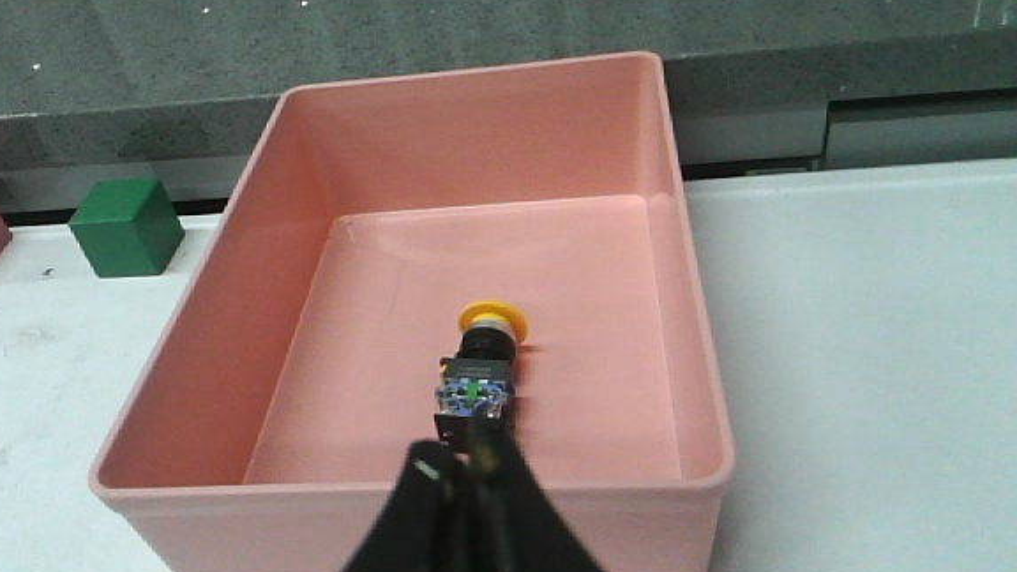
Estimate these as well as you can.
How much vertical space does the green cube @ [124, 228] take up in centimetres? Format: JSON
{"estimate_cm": 5.0}
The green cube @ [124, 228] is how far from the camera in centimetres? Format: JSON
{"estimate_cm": 57.5}
